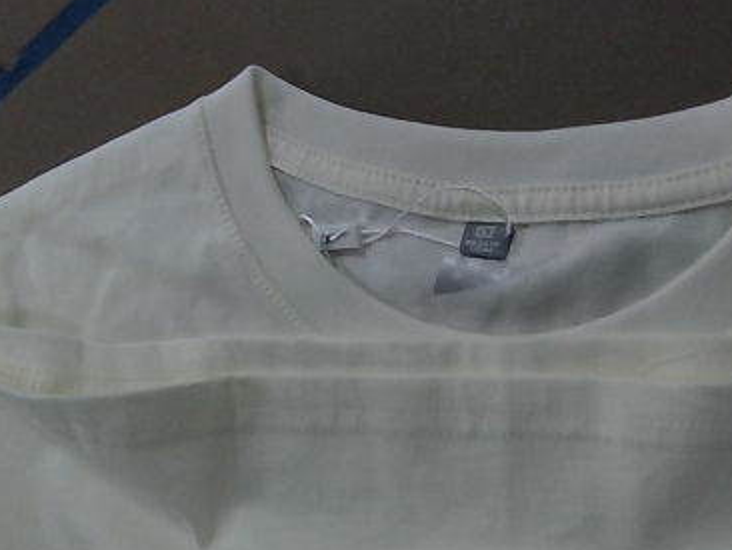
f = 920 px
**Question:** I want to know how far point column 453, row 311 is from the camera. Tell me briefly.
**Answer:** The distance from the camera to point column 453, row 311 is 11.0 inches.

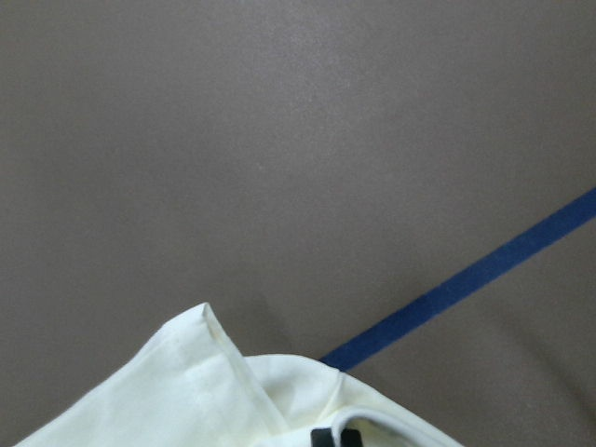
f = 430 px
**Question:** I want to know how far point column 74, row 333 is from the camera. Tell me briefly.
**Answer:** The distance from the camera to point column 74, row 333 is 7.6 inches.

